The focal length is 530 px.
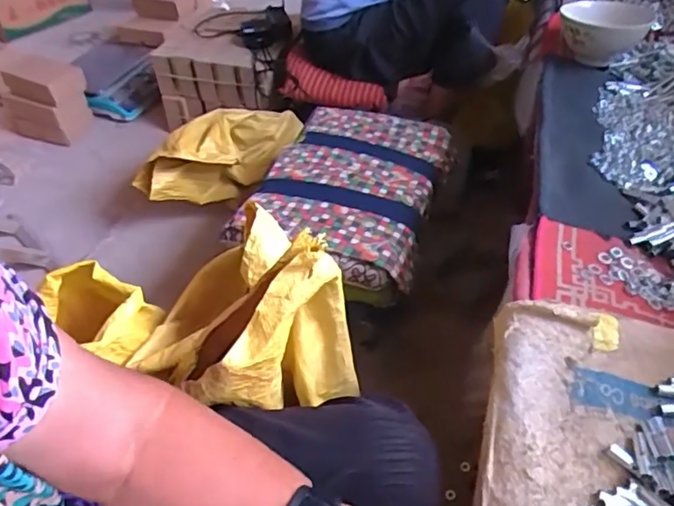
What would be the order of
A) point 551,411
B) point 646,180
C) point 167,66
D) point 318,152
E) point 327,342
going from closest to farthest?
point 551,411 < point 327,342 < point 646,180 < point 318,152 < point 167,66

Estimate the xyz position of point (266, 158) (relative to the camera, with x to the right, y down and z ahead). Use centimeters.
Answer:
(-18.6, -25.0, 140.5)

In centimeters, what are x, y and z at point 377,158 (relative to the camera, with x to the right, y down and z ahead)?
(7.9, -18.4, 103.4)

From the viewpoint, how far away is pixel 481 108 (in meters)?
1.36

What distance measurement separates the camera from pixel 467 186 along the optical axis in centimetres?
139.6

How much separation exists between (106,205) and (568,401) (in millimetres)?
1300

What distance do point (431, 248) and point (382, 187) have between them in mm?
282

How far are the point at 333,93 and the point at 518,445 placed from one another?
44.43 inches

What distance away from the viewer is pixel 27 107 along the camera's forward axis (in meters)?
1.65

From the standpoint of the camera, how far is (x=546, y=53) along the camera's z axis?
1042mm

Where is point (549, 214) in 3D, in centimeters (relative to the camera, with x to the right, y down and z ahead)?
(25.4, -4.6, 63.7)

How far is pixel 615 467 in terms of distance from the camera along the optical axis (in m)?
0.44

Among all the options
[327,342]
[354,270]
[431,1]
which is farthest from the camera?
[431,1]

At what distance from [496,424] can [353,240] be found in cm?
45.2

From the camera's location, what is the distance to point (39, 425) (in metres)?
0.28

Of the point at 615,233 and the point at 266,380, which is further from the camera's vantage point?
the point at 615,233

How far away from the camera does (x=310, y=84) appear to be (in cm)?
140.0

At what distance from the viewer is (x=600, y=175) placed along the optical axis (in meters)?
0.72

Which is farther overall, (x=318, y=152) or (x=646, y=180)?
(x=318, y=152)

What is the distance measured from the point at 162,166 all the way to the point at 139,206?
0.755 feet

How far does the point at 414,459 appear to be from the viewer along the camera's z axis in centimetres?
43.1

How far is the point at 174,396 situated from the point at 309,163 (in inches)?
28.04

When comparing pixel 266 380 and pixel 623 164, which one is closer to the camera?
pixel 266 380
